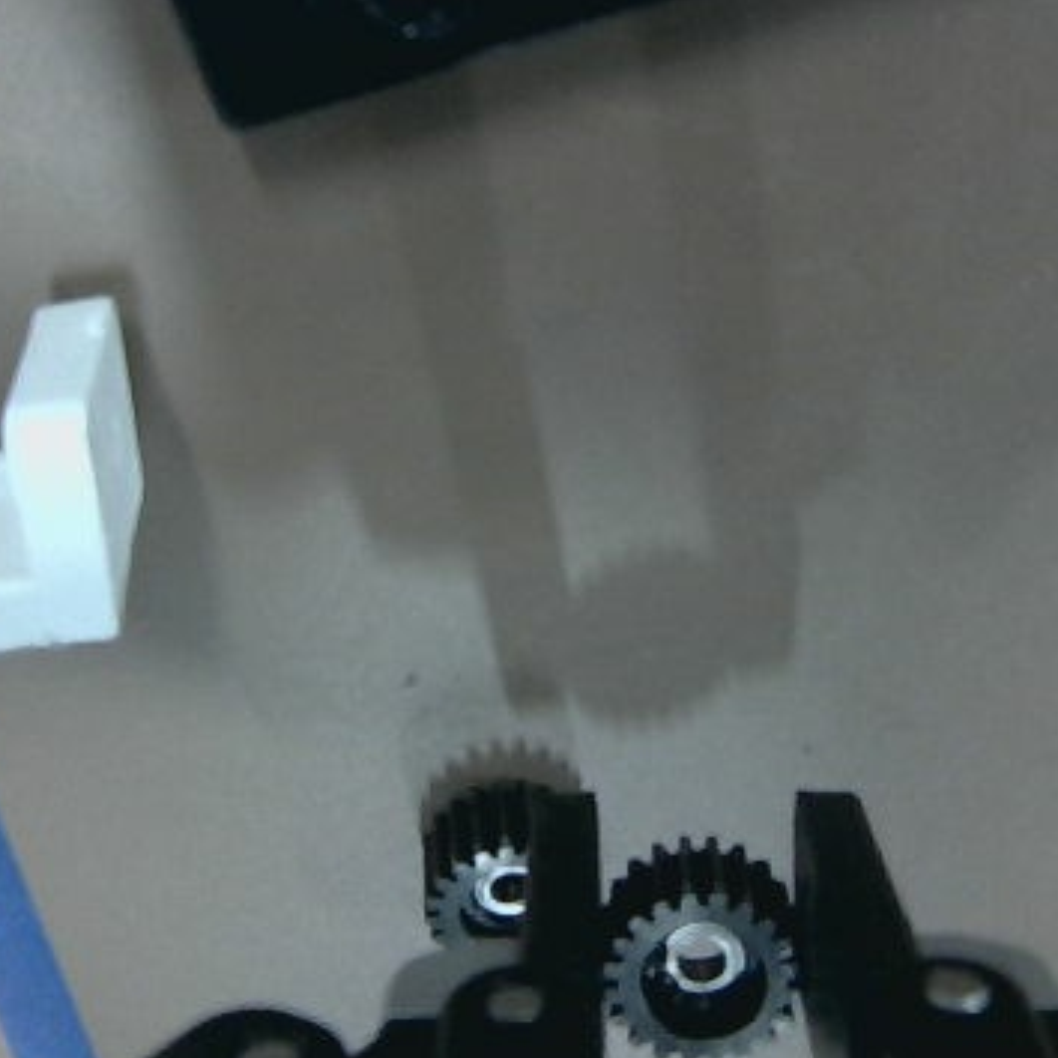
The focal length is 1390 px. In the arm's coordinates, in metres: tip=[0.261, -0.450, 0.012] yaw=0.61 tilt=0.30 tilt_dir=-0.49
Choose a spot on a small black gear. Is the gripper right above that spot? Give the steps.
Small black gear: at (476, 838)
Spot straight below the gripper: (695, 878)
Error right in the image ≈ -0.025 m
Error up in the image ≈ -0.002 m
Image right, in the arm's axes = (cos(yaw), sin(yaw)) = (cos(0.61), sin(0.61)) = (0.820, 0.573)
Image up, in the arm's axes = (-sin(yaw), cos(yaw)) = (-0.573, 0.820)
Move = error right × image right + error up × image up = -0.025 × (0.820, 0.573) + (-0.002) × (-0.573, 0.820) = (-0.019, -0.016) m
New position = tip + move = (0.261, -0.450) + (-0.019, -0.016) = (0.242, -0.466) m
Distance to move = √((-0.019)² + (-0.016)²) = 0.025 m
Lined up (within 0.02 m)? 0.025 ≥ 0.02, so no
